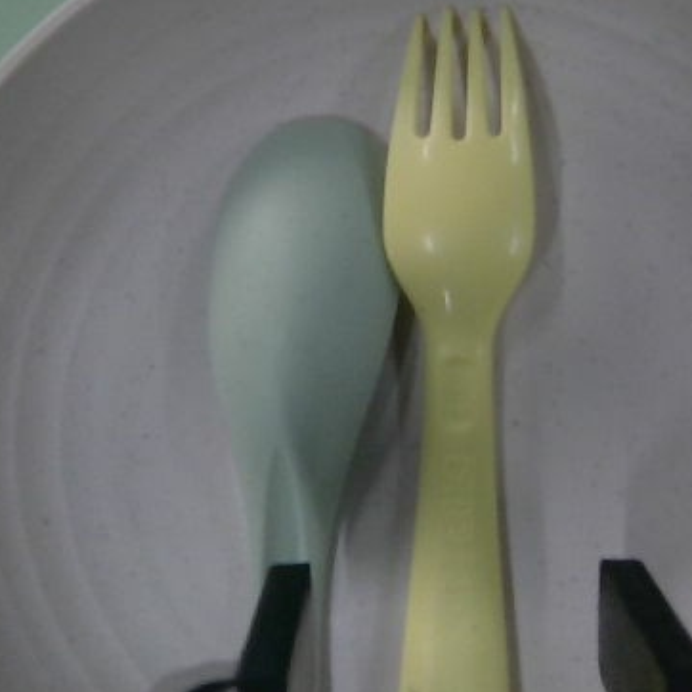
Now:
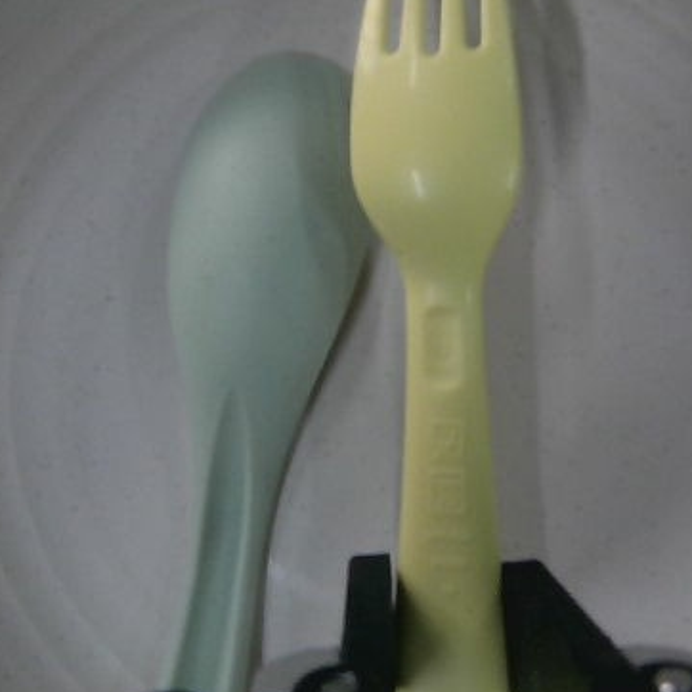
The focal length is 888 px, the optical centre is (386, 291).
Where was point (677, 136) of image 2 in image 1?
out of view
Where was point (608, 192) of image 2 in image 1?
[633, 224]
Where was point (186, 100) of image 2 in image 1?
[215, 169]
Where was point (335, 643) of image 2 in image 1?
on the gripper
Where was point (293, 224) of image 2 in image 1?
[330, 282]
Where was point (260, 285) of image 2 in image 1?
[303, 344]
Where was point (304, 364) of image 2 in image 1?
[351, 416]
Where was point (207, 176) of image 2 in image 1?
[242, 242]
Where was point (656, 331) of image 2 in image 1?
out of view
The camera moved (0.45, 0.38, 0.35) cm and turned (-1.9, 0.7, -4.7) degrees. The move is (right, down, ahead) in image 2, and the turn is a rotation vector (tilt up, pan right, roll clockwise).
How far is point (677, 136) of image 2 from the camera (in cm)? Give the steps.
In image 1: out of view, so can't triangulate
Estimated depth ~ 15.2 cm
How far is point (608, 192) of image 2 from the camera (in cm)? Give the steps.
In image 1: (633, 224)
Lens distortion: small
Without the rotation = (633, 224) rotated by (1.9, -0.7, 4.7) degrees = (628, 215)
Shift in y = 215 - 192 = 23 px
Pixels from centre = 215 - 291 = -76 px
Depth = (focal length * move down - pixels from centre * move ahead) / shift = (888 * 0.38 - (-76) * 0.35) / 23 = (337.44 - (-26.6)) / 23 = 364.04 / 23 = 15.8 cm
